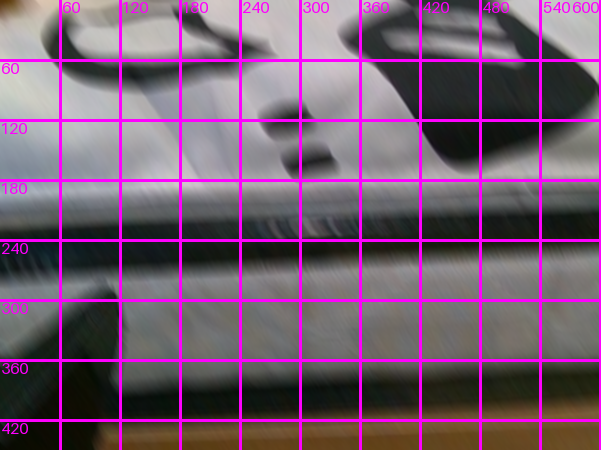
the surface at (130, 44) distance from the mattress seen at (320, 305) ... 110mm
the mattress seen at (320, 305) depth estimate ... 204mm
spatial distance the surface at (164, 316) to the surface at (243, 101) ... 75mm
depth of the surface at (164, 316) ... 205mm
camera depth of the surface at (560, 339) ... 214mm
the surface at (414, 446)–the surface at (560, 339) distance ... 63mm
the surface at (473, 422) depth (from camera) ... 221mm
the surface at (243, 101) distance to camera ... 195mm
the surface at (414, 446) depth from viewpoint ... 221mm
